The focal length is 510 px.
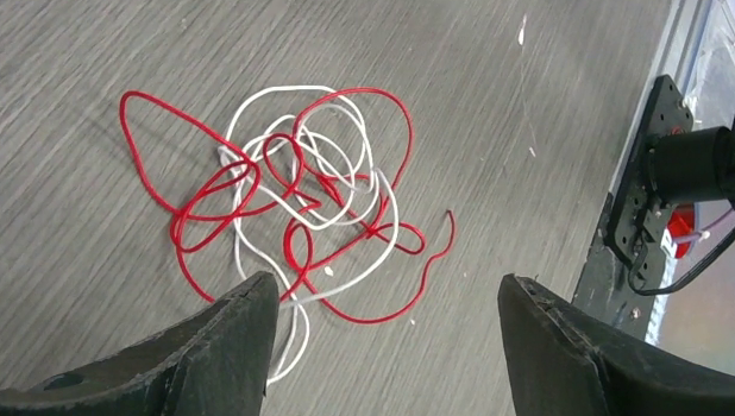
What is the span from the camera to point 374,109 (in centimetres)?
28.9

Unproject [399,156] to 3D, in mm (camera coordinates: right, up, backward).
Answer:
(19, 30, -297)

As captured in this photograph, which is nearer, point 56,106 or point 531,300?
point 531,300

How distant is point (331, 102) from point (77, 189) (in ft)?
0.409

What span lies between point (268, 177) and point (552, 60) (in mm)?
255

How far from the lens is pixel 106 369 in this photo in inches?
3.23

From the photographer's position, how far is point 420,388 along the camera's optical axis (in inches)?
11.48

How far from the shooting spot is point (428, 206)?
1.004 ft

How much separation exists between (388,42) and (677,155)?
11.08 inches

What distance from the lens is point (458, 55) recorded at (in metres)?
0.331

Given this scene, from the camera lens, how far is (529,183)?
362mm

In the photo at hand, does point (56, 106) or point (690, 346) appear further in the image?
point (690, 346)

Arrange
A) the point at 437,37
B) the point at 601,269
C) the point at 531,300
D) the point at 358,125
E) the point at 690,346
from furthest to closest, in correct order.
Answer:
the point at 690,346
the point at 601,269
the point at 437,37
the point at 358,125
the point at 531,300

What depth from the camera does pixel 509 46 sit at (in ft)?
1.185

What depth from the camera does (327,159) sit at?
10.64 inches

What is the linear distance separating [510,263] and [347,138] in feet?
0.480

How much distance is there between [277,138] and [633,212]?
0.320 metres

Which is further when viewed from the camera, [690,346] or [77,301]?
[690,346]

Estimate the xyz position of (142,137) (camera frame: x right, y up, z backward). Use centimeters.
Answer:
(-9.3, 2.9, -22.1)

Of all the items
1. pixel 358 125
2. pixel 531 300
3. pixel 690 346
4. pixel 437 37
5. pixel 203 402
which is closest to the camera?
pixel 203 402

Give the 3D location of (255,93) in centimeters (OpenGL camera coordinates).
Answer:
(-5.3, 5.5, -25.1)

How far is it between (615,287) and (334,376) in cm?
27.1

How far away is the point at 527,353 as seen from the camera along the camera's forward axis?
0.115m
